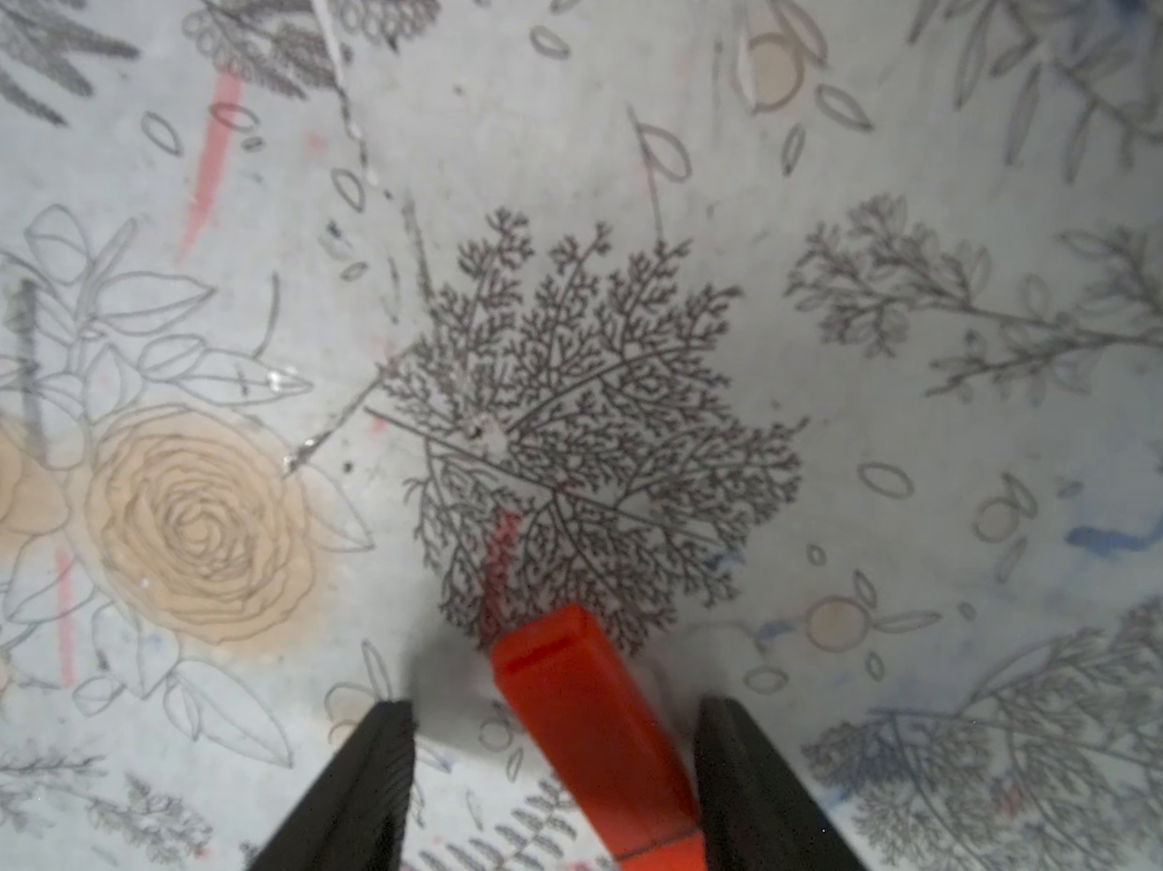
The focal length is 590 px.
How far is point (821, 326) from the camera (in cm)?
7.8
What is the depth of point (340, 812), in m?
0.069
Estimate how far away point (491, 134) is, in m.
0.074
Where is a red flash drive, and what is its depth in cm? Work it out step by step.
Position in the image: (565, 683)
Edge pixels: (573, 794), (665, 733)
Size in the image = √((665 - 573)² + (794 - 733)²) = 110 px
True size ≈ 1.7 cm
Depth = focal length · true size / size in the image = 590 · 1.7 / 110 = 9.1 cm
